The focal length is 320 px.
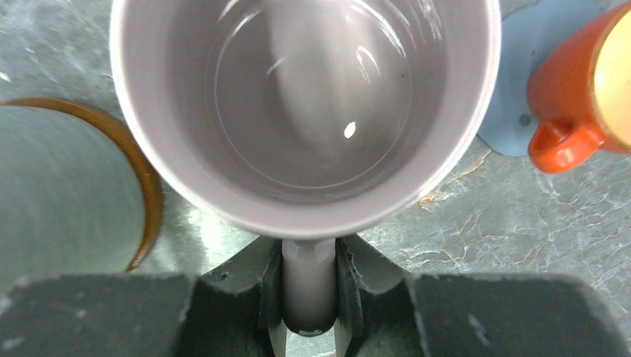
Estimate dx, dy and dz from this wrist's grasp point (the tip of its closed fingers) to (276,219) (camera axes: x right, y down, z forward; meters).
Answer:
(-0.008, -0.006, -0.066)

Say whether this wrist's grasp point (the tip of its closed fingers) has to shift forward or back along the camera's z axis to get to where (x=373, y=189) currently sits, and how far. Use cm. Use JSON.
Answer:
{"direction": "back", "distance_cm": 5.8}

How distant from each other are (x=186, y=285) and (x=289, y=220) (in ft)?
0.167

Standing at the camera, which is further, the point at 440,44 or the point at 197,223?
the point at 197,223

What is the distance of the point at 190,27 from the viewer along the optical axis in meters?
0.101

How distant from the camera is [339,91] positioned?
13.5 centimetres

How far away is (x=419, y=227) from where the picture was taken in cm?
18.9

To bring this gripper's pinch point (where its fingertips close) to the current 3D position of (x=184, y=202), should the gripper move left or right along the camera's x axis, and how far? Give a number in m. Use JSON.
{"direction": "left", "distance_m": 0.072}

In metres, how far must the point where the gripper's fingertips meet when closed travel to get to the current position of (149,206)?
0.088

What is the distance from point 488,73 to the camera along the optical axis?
7.8cm

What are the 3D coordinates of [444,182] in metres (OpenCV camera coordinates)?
(0.076, 0.002, 0.185)

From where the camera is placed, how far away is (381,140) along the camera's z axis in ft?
0.432

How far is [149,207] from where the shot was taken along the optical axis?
17.0cm

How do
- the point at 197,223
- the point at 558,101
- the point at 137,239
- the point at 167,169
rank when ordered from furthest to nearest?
the point at 197,223, the point at 137,239, the point at 558,101, the point at 167,169

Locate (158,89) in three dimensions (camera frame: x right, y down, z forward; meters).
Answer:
(-0.042, -0.024, 0.086)

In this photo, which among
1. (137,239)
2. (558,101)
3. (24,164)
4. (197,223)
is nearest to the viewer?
(24,164)

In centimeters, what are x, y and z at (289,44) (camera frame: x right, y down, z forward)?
(-1.0, -5.5, 13.1)

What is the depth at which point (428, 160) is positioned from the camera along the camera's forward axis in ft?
0.283

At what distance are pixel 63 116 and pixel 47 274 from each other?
7.8 centimetres

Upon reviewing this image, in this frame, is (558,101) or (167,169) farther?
(558,101)

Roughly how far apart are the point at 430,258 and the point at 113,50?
183 mm

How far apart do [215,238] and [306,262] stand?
0.354 feet

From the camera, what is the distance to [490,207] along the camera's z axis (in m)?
0.188

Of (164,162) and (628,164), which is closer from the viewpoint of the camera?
(164,162)

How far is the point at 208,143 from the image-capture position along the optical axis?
107 mm

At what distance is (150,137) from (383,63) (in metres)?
0.092

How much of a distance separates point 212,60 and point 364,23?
61mm
